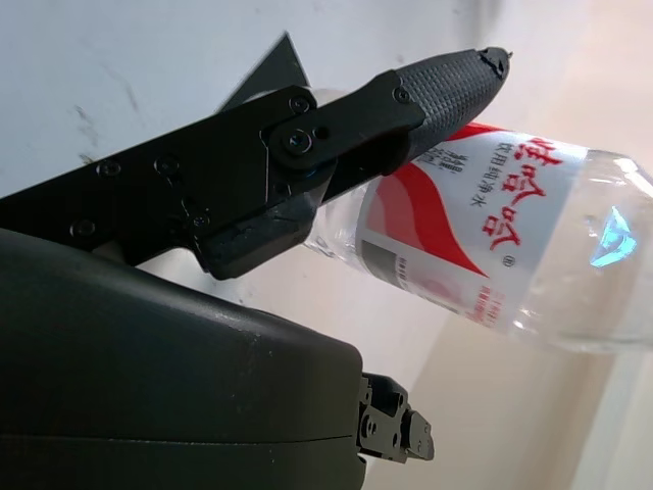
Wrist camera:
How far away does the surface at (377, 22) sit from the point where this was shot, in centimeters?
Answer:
19.7
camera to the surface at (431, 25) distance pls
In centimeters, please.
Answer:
24.6
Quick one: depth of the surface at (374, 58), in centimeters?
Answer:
20.8
